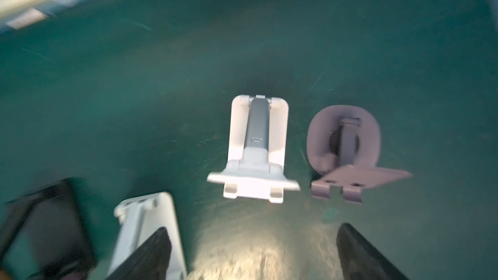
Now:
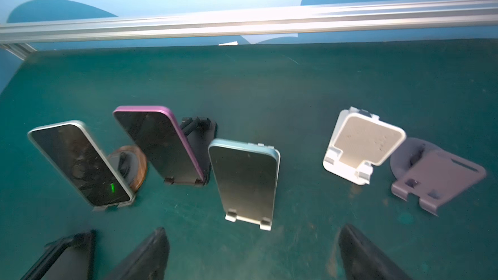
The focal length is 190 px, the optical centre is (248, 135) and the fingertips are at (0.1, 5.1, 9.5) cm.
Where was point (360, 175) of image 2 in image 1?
[272, 195]
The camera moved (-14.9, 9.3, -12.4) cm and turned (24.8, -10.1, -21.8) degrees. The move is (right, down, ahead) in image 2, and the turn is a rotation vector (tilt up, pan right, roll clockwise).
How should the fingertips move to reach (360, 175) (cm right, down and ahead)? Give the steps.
Match in image 1: (272, 195)
Lens distortion: small
Without the rotation = (272, 195) rotated by (-24.8, 10.1, 21.8) degrees = (268, 325)
Parallax in y = 325 − 175 = 150 px
Pixels from centre = 325 − 135 = 190 px
Depth = (focal length × move down − pixels from centre × move ahead) ÷ parallax = (190 × 9.3 − 190 × (-12.4)) ÷ 150 = (1767 − (-2356)) ÷ 150 = 4123 ÷ 150 = 27.5 cm
Right of the camera ≈ 16.3 cm
Down from the camera ≈ 5.5 cm
From the fingertips = (right, down, depth) − fingertips = (16.3, 5.5, 27.5) − (0.1, 5.1, 9.5) = (16.2, 0.4, 18.0) cm
If I closed now, would that point be between the fingertips? no
